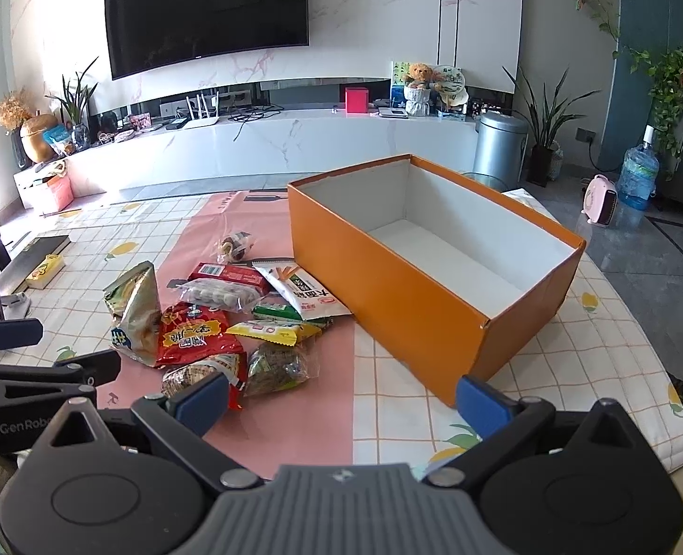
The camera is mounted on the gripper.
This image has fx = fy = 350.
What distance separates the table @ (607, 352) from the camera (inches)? Roughly 13.7 inches from the viewpoint.
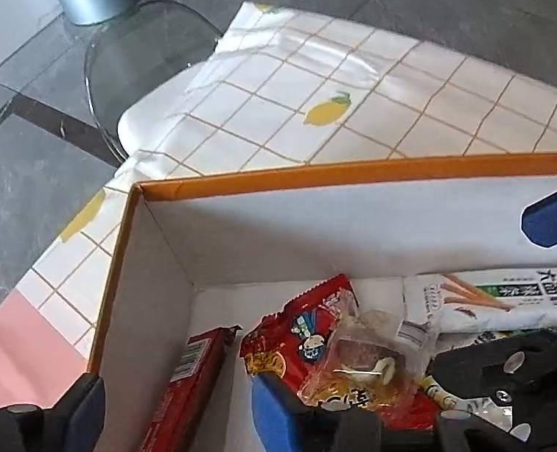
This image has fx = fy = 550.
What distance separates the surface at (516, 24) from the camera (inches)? Roughly 43.4 inches from the viewpoint.
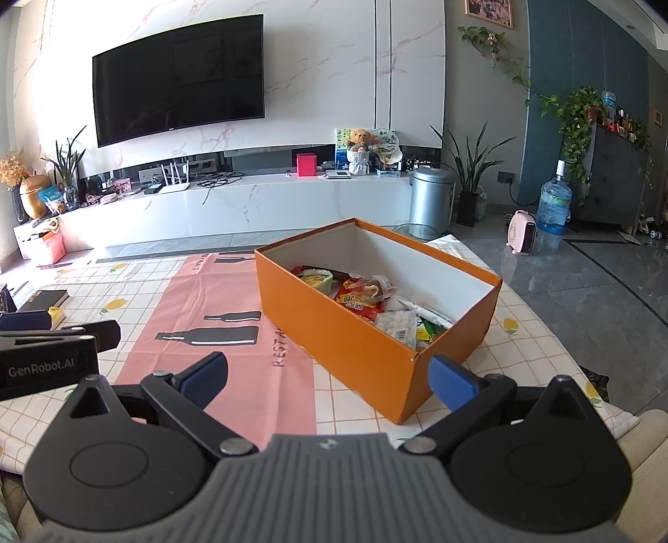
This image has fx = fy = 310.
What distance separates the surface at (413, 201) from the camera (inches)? Roughly 69.5 inches from the viewpoint.
